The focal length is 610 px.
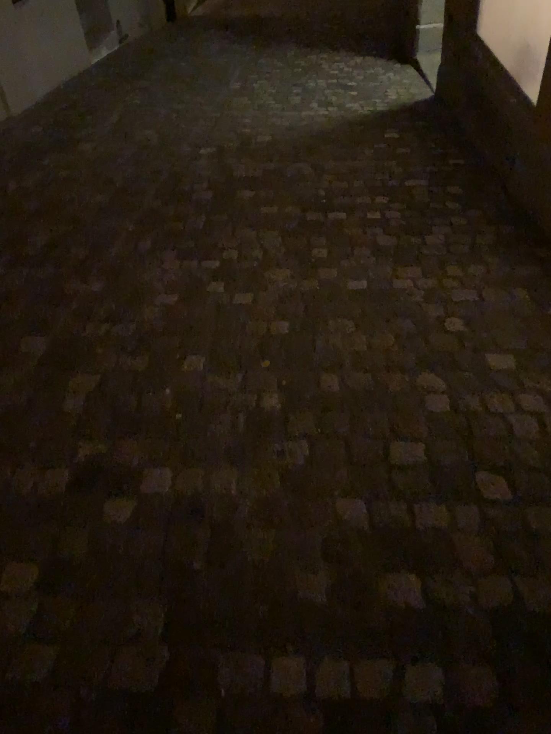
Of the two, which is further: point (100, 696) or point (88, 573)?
point (88, 573)

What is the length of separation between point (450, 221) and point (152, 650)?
7.45 ft

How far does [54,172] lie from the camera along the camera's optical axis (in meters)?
3.58

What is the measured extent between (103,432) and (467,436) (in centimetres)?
104

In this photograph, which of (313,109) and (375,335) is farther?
(313,109)

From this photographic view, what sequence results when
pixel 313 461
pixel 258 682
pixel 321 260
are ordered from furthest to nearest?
pixel 321 260 > pixel 313 461 > pixel 258 682

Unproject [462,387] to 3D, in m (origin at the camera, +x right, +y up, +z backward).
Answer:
(0.57, -0.08, -1.86)

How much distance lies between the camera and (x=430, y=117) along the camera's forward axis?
4.21m

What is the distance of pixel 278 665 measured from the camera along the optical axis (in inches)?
47.4

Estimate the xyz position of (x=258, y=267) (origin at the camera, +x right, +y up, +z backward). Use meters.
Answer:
(-0.07, 0.39, -2.57)

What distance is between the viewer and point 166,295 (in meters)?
2.43

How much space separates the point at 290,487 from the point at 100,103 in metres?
4.37

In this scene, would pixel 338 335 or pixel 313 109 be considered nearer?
pixel 338 335

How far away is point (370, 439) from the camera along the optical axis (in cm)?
171

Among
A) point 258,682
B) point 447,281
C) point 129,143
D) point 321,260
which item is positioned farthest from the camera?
point 129,143

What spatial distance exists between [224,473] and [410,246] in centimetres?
146

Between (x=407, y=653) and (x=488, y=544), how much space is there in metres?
0.34

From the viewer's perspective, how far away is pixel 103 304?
7.85ft

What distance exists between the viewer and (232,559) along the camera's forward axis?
142 cm

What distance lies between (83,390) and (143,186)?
176cm

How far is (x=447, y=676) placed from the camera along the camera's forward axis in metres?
1.16

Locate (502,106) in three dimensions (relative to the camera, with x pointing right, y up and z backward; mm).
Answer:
(1139, 1266, -3055)

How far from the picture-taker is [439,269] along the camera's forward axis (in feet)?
8.04
